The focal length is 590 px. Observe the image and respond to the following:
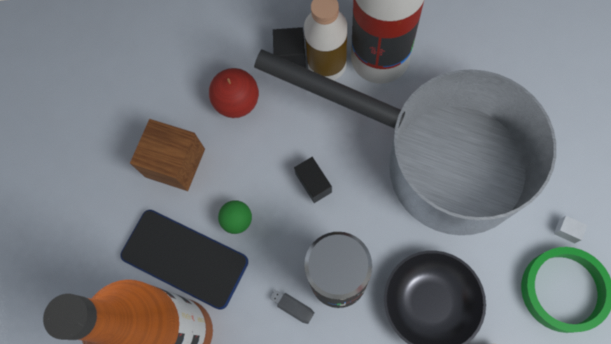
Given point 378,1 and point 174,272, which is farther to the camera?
point 174,272

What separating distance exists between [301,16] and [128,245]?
1.217 ft

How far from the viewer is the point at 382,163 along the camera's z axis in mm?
730

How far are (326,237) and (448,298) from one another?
0.186 meters

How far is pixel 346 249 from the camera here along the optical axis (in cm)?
57.9

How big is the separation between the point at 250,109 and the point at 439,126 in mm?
234

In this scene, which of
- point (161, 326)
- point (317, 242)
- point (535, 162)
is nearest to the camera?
point (161, 326)

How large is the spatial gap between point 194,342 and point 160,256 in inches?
5.34

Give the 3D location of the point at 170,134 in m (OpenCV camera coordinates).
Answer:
(-0.158, -0.043, 0.693)

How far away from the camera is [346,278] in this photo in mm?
571

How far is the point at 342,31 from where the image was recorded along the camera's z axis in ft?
2.212

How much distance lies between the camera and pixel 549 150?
2.094 feet

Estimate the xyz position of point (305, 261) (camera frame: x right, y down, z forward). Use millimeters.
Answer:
(0, 88, 581)

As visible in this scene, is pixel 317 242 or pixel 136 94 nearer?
pixel 317 242

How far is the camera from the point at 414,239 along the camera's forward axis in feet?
2.297

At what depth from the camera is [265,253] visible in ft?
2.313

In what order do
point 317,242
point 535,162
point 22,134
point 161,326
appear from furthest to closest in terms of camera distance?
point 22,134 > point 535,162 > point 317,242 > point 161,326

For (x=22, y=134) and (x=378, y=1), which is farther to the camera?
(x=22, y=134)

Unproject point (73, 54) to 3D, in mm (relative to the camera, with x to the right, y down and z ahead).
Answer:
(-311, -157, 798)

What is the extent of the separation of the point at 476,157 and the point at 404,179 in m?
0.139

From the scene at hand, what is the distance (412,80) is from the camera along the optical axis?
760 mm

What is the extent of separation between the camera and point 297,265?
69.9 cm

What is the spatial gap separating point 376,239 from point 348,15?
11.91 inches
